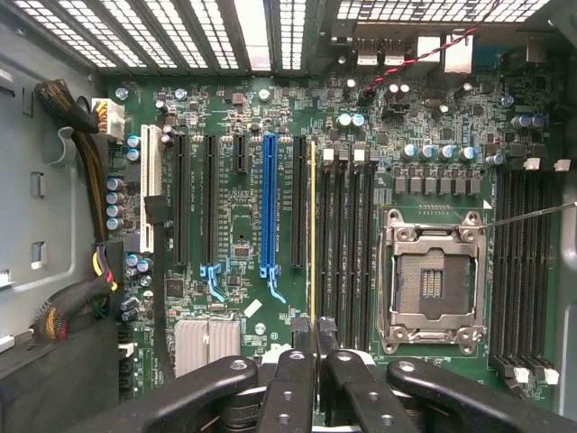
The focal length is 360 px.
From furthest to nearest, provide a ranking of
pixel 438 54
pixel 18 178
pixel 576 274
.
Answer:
pixel 576 274, pixel 438 54, pixel 18 178

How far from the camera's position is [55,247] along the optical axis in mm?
207

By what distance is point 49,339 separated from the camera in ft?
0.600

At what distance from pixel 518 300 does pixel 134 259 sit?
0.889 feet

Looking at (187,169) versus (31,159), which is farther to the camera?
(187,169)

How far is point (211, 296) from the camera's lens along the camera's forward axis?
25.3 cm

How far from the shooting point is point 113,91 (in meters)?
0.247

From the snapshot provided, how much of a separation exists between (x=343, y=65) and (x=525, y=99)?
13.1cm

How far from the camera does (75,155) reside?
22.4 centimetres

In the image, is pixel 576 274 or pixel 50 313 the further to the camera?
pixel 576 274

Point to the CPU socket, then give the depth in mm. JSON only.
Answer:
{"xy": [431, 280], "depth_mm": 249}

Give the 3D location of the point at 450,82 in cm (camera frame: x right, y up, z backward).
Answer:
(10.9, 9.2, -23.5)

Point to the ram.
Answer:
(312, 234)

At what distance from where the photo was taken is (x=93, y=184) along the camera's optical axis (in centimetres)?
23.6

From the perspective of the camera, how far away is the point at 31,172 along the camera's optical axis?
187mm

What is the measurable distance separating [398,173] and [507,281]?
0.109 m

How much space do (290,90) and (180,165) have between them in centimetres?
9.2

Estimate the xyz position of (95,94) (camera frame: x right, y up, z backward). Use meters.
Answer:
(-0.133, 0.088, -0.244)

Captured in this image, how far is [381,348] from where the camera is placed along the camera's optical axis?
0.828ft
